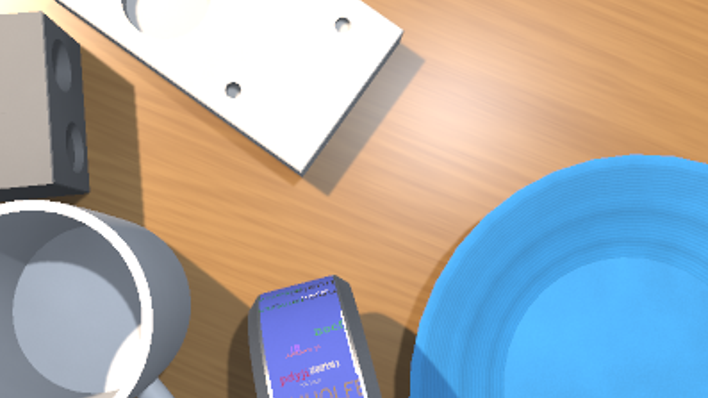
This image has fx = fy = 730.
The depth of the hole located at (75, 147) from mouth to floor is 0.4 centimetres.
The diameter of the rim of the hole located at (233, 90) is 0.6 centimetres.
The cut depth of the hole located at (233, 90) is 0.6 centimetres.
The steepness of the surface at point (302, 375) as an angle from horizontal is 26 deg.
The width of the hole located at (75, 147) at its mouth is 2.0 centimetres.
